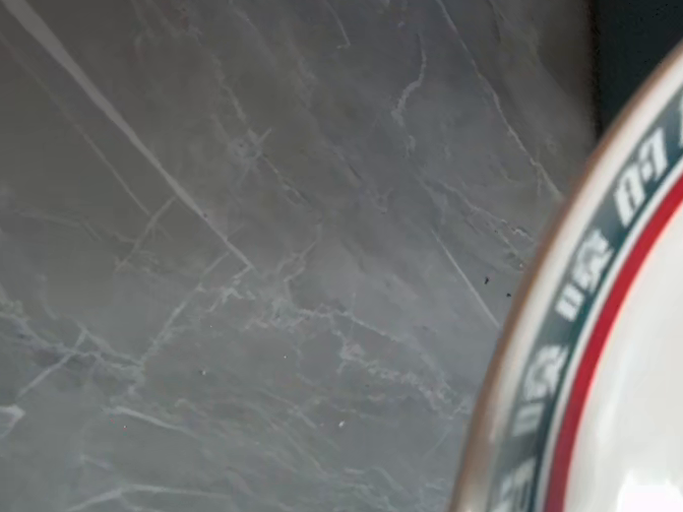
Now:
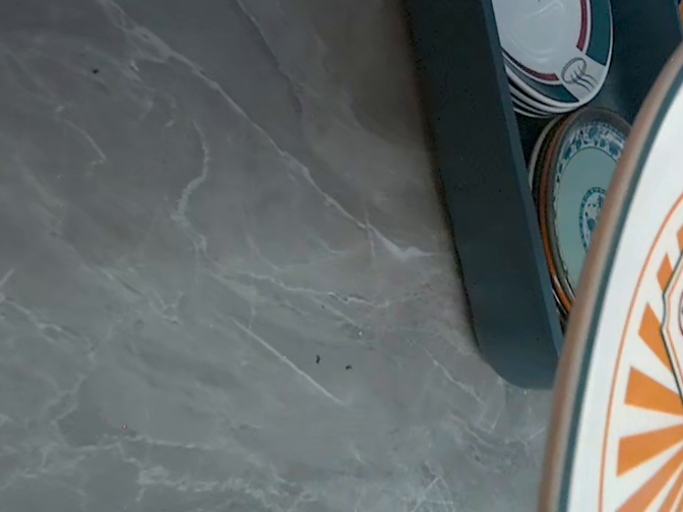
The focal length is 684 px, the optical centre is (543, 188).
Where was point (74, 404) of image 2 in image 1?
[302, 268]
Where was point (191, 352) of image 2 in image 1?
[392, 244]
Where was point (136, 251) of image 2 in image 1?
[362, 138]
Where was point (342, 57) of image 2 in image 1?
out of view
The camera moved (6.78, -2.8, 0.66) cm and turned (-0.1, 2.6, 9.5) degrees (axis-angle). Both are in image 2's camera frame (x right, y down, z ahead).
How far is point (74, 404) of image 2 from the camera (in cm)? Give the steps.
In image 1: (302, 268)
Lens distortion: small, but non-square pixels can throw off triangulation
Estimated depth ≈ 23.1 cm
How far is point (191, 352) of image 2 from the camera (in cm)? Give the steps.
In image 1: (392, 244)
Lens distortion: small, but non-square pixels can throw off triangulation
Estimated depth ≈ 26.5 cm
